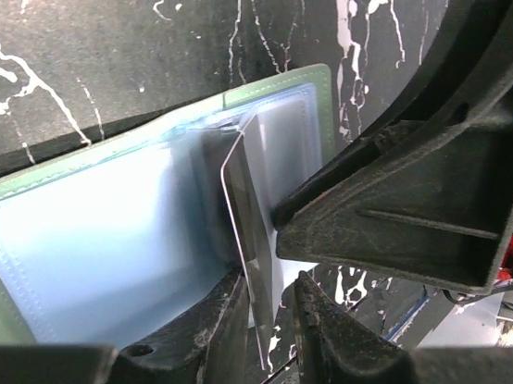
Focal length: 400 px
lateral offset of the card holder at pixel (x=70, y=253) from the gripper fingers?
6.0 cm to the left
